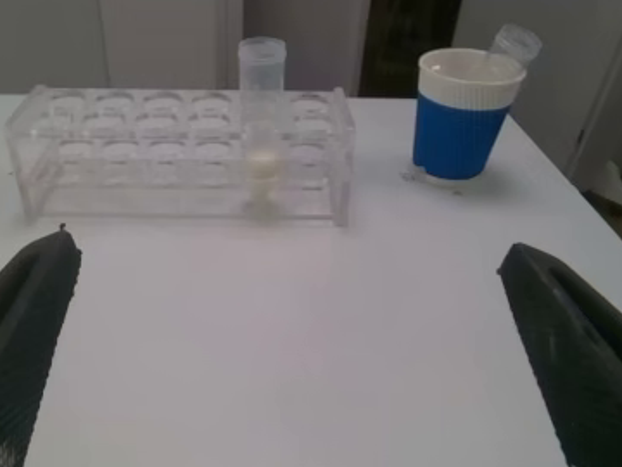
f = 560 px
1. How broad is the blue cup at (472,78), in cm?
6.5 cm
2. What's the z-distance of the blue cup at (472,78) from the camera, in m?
0.436 m
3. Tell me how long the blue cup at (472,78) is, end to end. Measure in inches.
4.1 in
